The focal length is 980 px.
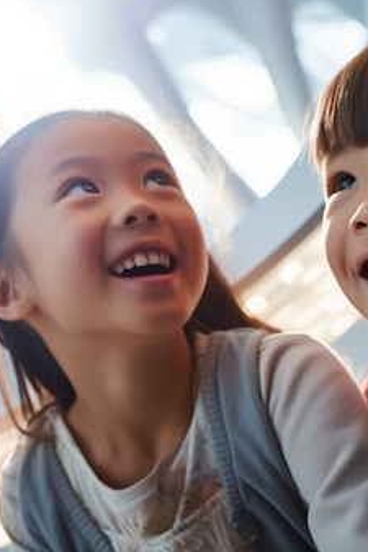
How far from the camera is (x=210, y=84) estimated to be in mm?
2718

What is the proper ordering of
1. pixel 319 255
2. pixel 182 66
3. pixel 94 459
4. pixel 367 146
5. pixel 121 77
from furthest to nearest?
pixel 182 66 → pixel 121 77 → pixel 319 255 → pixel 94 459 → pixel 367 146

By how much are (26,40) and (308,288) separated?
49.5 inches

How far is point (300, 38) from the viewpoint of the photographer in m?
2.75

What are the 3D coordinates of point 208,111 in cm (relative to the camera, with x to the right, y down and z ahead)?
(6, -42, 245)

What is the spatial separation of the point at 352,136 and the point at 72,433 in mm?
329

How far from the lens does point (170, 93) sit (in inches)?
104

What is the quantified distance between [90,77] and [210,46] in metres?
1.00

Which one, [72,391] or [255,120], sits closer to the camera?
[72,391]

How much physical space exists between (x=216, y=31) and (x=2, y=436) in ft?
7.44

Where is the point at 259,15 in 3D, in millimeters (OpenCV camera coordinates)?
(220, -764, 2817)

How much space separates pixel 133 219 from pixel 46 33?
5.98 ft

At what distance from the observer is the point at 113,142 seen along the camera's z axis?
0.74 meters

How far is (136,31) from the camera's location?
295 cm

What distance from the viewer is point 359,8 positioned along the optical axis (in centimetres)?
280

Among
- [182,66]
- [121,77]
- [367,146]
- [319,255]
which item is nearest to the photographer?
[367,146]

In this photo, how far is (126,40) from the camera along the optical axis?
2893 millimetres

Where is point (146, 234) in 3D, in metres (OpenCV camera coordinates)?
(-0.03, -0.03, 0.69)

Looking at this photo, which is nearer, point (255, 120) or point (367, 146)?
point (367, 146)

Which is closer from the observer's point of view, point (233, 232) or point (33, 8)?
point (233, 232)

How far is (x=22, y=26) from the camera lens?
214 cm

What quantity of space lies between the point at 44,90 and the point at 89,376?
619mm

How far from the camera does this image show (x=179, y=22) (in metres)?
3.05
